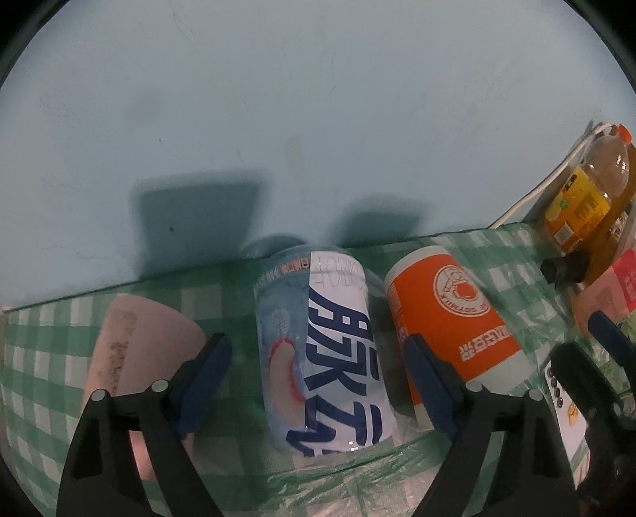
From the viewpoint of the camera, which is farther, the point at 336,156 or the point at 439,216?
the point at 439,216

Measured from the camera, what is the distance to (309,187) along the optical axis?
0.537 feet

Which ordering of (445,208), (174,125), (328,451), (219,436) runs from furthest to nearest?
1. (445,208)
2. (219,436)
3. (174,125)
4. (328,451)

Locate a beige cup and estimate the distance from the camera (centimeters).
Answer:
(135,346), 9.0 centimeters

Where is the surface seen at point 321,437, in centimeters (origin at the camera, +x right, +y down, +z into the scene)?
(0.2, 6.8, 8.1)

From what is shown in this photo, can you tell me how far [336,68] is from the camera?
96 millimetres

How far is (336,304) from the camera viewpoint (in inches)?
4.50

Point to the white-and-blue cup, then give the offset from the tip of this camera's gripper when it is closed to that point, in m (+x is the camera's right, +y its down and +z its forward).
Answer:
(326,350), offset (0.004, 0.002, -0.028)

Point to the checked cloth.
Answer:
(48, 358)

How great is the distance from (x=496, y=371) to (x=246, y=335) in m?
0.161

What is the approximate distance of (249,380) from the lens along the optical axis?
150 millimetres

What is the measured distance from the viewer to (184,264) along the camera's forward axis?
0.191 m

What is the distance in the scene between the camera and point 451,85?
108 mm

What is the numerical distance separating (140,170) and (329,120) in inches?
4.63

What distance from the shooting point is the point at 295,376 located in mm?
98

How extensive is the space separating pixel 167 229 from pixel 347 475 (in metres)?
0.216

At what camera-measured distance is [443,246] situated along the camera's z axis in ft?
0.778

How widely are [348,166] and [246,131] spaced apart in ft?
0.237

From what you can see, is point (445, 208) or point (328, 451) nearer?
point (328, 451)

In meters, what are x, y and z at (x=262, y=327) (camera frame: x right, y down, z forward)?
(-0.028, 0.032, 0.122)
